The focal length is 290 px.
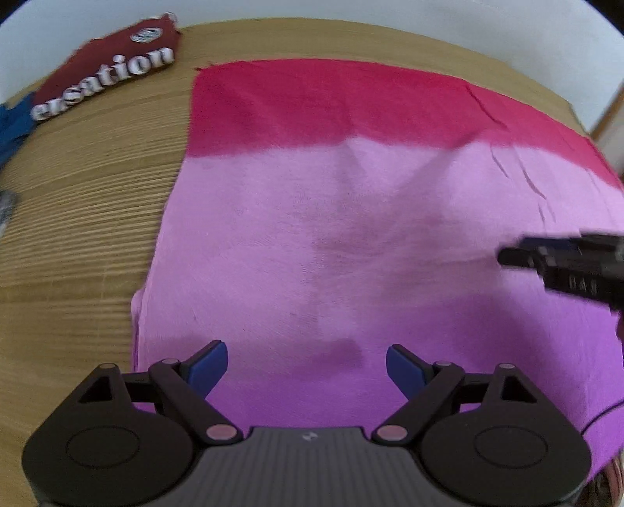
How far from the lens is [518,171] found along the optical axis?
249 millimetres

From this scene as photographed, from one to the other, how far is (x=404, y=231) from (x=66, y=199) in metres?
0.30

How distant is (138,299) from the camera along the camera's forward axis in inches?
6.48

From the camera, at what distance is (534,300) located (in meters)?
0.18

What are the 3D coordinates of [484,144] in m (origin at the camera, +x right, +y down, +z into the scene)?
(0.202, -0.151, 0.261)

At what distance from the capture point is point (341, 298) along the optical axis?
0.17 metres

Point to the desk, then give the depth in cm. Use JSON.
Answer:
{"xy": [90, 233], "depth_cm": 18.5}

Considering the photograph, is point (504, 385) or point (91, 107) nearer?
point (504, 385)

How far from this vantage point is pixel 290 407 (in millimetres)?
143

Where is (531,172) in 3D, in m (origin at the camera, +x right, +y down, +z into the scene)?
(0.266, -0.123, 0.252)

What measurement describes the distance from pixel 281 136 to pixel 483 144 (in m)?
0.23

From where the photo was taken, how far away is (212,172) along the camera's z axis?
0.21 meters

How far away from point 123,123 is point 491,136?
1.433 ft

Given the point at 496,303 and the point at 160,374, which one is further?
the point at 496,303

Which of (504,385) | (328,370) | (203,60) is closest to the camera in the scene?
(504,385)

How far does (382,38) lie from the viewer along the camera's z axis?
0.40m

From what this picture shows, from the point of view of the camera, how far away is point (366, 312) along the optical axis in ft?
0.55

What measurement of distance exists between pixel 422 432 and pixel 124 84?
0.50m
